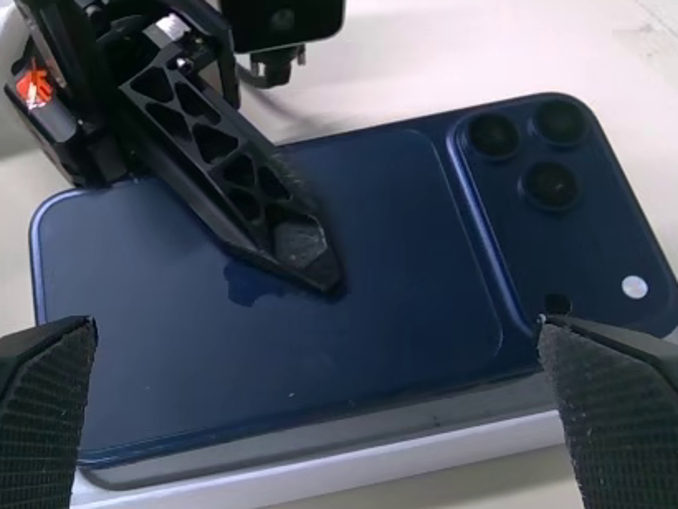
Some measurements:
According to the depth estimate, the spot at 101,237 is 16.3 centimeters from the camera.
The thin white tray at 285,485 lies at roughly 15.7 centimeters from the camera.
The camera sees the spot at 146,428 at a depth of 14.2 centimeters.
